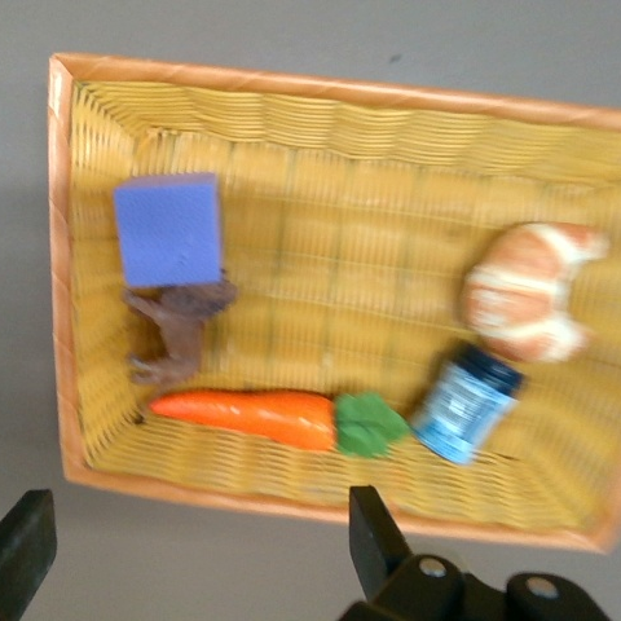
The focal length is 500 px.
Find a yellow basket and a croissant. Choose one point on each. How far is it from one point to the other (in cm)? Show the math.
Yellow basket: pixel (368, 193), depth ≈ 35.1 cm
Croissant: pixel (516, 291), depth ≈ 32.1 cm
Offset in the image plane ≈ 11.3 cm
Depth offset = 35.1 - 32.1 = 3.0 cm
Total distance = sqrt(offset in the image plane^2 + depth offset^2) = sqrt(11.3^2 + 3.0^2) = 11.7 cm
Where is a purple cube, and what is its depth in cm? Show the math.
Location: (166, 212)
Edge pixels: (118, 234), (218, 226)
Size in the image = sqrt((218 - 118)^2 + (234 - 226)^2) = 100 px
Real size ≈ 6.1 cm
Depth = focal length * real size / size in the image = 500 * 6.1 / 100 = 30.5 cm
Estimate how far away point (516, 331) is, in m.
0.327
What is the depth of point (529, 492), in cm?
37.8
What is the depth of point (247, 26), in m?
0.329
